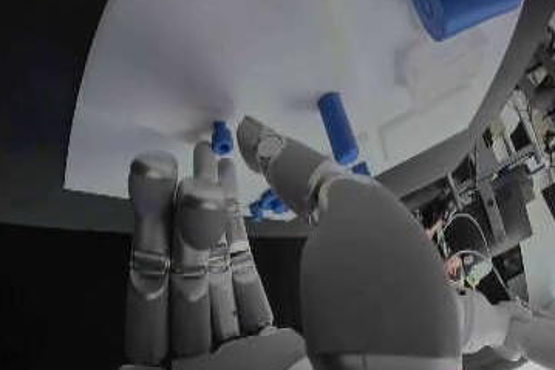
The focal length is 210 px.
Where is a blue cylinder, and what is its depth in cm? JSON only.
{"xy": [337, 127], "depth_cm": 12.2}
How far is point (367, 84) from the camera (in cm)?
14.1
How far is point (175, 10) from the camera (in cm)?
6.6
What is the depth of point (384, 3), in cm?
8.4
